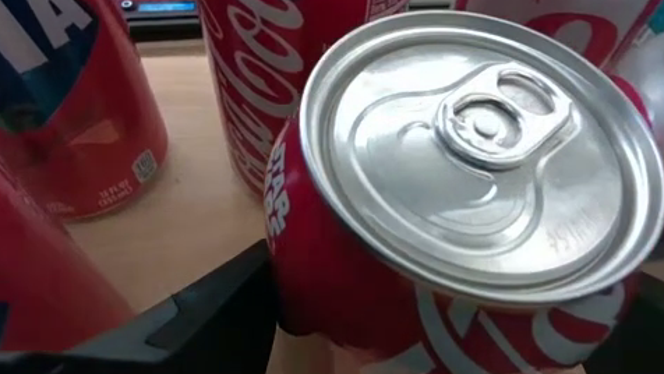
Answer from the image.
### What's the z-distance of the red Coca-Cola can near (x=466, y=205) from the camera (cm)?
Approximately 6.0 cm.

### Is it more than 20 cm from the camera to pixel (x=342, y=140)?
no

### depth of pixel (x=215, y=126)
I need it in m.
It's roughly 0.222 m from the lens.

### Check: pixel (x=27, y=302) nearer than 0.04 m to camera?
no

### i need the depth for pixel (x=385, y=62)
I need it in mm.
75 mm or so.

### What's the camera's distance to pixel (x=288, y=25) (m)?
0.115 m or so.

